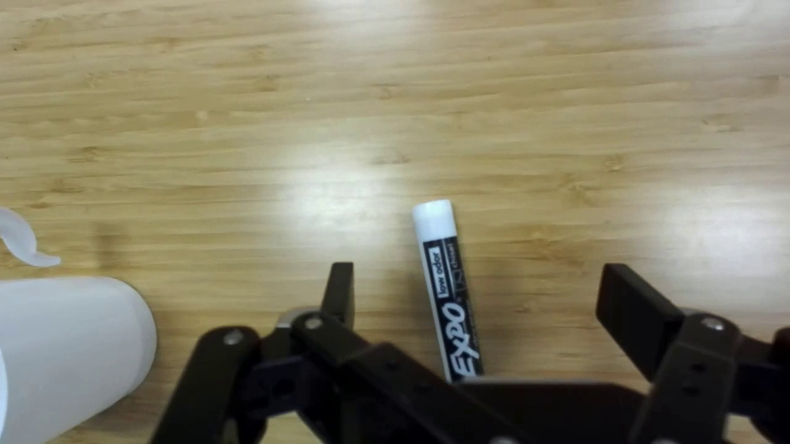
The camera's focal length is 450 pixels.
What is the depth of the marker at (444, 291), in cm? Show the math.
True span: about 1.6 cm
Edges: (428, 294), (466, 287)
Span in the image = sqrt((466 - 428)^2 + (294 - 287)^2) = 39 px
Depth = focal length * true span / span in the image = 450 * 1.6 / 39 = 18.5 cm
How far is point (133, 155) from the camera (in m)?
0.23
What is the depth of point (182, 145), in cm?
22.8
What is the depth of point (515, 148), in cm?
21.1
